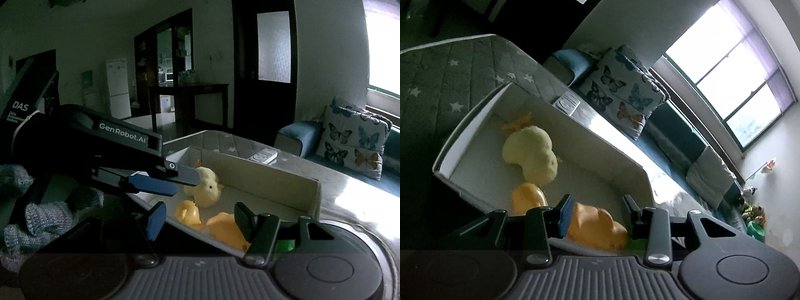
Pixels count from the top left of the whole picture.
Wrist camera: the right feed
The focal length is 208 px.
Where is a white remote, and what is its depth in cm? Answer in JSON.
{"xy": [566, 104], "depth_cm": 45.8}
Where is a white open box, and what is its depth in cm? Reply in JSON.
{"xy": [466, 126], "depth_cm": 16.8}
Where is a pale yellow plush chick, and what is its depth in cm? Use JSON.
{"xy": [530, 154], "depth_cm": 24.1}
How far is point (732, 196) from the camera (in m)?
2.036
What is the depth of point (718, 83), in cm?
235.7
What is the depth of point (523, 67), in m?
0.474
